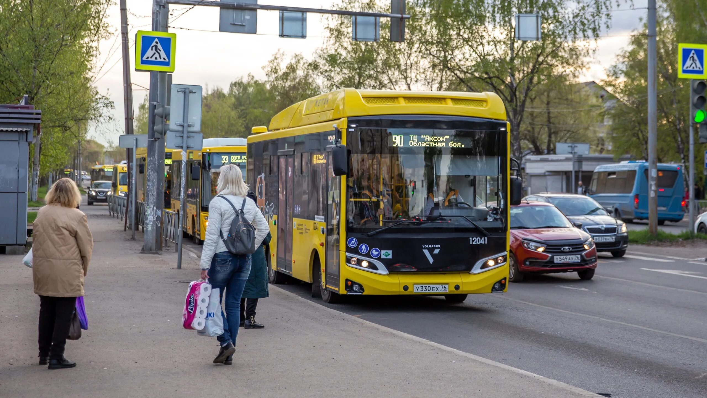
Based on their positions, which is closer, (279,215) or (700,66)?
(279,215)

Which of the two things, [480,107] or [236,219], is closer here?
[236,219]

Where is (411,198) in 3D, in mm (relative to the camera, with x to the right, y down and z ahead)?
(778, -13, 11352)

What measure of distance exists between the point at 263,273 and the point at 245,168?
1350 centimetres

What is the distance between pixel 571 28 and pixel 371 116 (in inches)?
1037

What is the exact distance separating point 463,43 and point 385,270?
1076 inches

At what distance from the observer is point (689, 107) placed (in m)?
48.1

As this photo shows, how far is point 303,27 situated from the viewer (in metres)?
18.1

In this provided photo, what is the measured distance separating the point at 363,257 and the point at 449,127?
2.11 meters

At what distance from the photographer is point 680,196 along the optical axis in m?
39.2

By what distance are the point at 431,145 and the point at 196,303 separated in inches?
199

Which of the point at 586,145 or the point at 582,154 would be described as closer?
the point at 586,145

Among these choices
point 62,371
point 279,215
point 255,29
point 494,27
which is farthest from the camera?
point 494,27

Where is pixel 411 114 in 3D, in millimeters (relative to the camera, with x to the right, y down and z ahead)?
(792, -1154, 11617)

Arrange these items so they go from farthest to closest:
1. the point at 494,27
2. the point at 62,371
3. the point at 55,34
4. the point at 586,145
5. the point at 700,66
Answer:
the point at 586,145 > the point at 494,27 > the point at 55,34 > the point at 700,66 > the point at 62,371

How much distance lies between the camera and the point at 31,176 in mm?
45969

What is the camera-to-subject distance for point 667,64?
52.1 meters

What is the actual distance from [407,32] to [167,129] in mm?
26569

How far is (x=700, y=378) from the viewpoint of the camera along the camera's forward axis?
772 centimetres

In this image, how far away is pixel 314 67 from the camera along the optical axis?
173 ft

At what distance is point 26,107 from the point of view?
18422 millimetres

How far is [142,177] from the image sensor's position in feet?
116

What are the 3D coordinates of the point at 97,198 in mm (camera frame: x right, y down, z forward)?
(-19197, -10, 63812)
